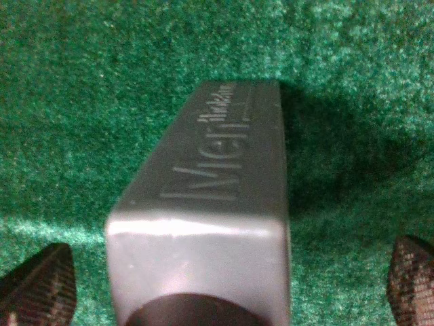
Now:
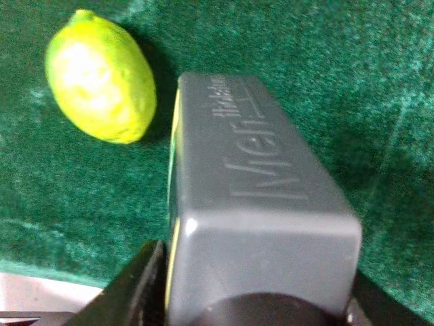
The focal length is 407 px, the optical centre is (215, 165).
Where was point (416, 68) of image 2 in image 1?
[274, 13]
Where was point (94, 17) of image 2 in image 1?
out of view
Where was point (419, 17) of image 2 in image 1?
out of view
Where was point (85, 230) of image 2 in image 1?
out of view
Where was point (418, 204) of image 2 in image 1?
[338, 238]
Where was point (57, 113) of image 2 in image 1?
out of view
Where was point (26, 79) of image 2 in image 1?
out of view
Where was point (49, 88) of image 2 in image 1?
out of view
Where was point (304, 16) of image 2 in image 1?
out of view
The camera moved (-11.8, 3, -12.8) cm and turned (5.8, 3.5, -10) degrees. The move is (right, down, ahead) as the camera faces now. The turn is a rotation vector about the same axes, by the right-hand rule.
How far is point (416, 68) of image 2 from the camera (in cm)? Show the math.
In image 1: (274, 13)
Lens distortion: small
Without the rotation = (274, 13) rotated by (-5.8, -3.5, 10) degrees = (268, 69)
Shift in x = 268 - 416 = -148 px
Pixels from centre = 268 - 215 = 53 px
Depth = (focal length * move right - pixels from centre * move ahead) / shift = (407 * (-11.8) - 53 * (-12.8)) / (-148) = (-4802.6 - (-678.4)) / (-148) = -4124.2 / (-148) = 27.9 cm
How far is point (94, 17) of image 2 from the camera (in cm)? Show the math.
In image 1: out of view, so can't triangulate
Estimated depth ≈ 26.6 cm
